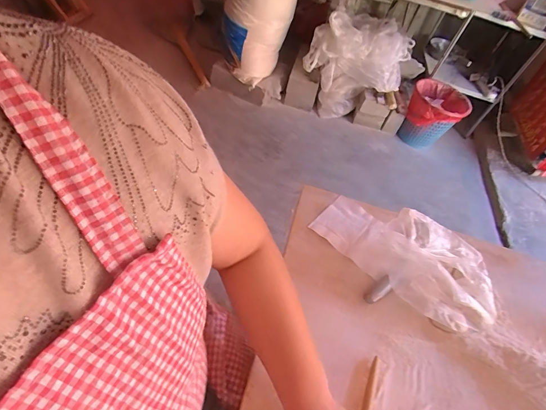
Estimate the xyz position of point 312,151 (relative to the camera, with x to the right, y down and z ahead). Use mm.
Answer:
(167, -226, 1332)

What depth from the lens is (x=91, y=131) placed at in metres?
0.16

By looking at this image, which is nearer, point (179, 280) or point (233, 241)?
point (179, 280)

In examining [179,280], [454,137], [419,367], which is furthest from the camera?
[454,137]

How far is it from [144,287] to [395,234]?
374mm

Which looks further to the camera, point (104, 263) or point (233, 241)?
point (233, 241)

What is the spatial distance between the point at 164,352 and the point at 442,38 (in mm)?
1372

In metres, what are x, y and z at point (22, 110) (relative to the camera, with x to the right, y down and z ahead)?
(-0.112, -0.042, 0.144)

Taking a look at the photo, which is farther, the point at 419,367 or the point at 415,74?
the point at 415,74

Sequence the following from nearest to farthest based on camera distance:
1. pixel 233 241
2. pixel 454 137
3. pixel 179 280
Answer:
pixel 179 280 < pixel 233 241 < pixel 454 137

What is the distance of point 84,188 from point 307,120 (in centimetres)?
131.7

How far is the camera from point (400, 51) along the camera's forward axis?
999 mm

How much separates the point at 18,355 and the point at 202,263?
0.396 feet

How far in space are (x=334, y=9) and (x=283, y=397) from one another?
101.4 cm

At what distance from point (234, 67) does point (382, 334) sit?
112.1 centimetres

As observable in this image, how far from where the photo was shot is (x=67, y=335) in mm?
165

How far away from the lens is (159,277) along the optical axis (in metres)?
0.21

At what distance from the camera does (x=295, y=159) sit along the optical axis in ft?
4.20

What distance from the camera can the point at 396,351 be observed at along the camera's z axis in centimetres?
43.1

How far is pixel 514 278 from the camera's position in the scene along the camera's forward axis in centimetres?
51.3

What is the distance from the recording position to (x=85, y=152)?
6.35 inches

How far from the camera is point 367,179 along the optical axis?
48.65 inches

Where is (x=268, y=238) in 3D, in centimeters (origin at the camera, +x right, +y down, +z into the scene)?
(-0.5, 3.9, 35.8)
